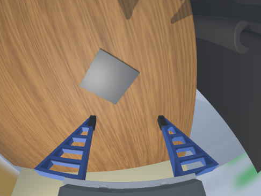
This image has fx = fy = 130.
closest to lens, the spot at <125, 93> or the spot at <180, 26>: the spot at <180, 26>
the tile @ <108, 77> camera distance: 26.0 cm
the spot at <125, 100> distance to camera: 30.1 cm
